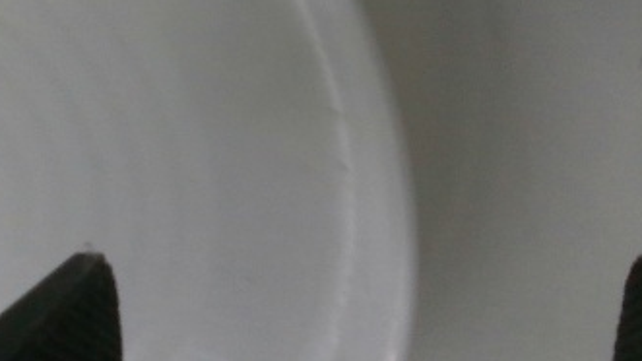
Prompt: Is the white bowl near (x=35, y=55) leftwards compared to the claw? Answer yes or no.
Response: yes

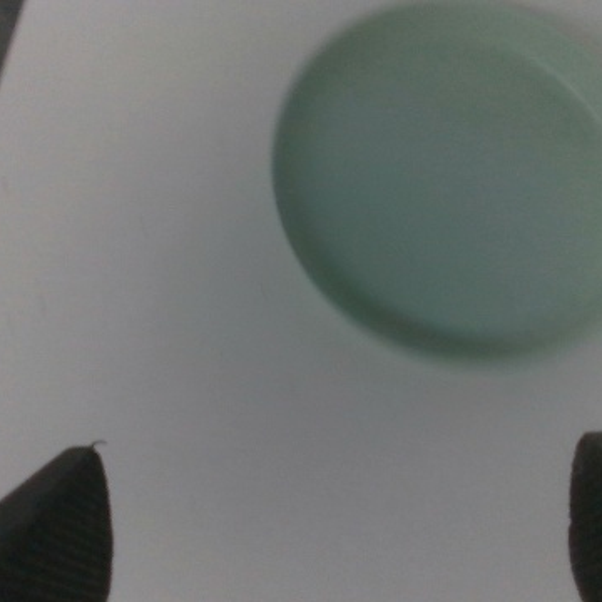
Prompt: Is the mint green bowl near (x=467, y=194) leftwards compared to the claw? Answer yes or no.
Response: no

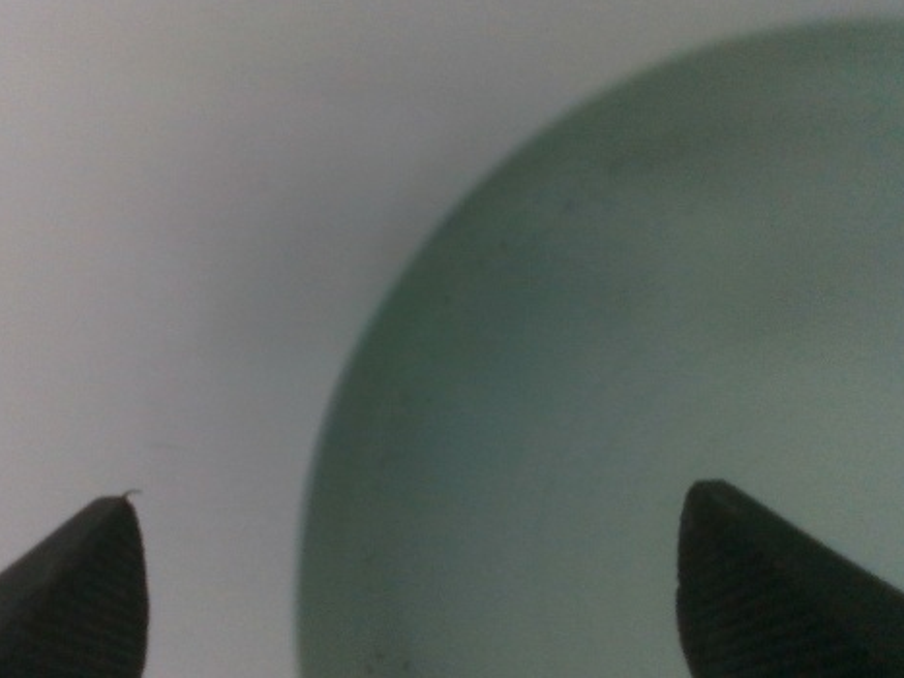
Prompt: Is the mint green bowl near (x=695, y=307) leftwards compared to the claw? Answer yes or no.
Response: no

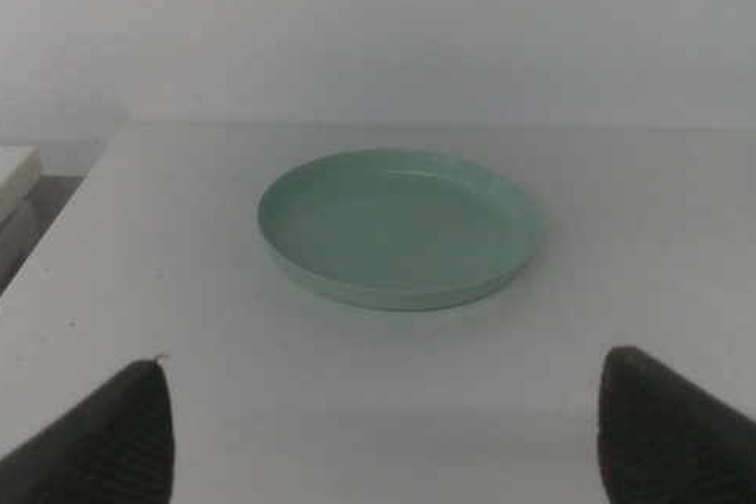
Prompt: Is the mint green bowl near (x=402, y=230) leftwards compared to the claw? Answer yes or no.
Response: no

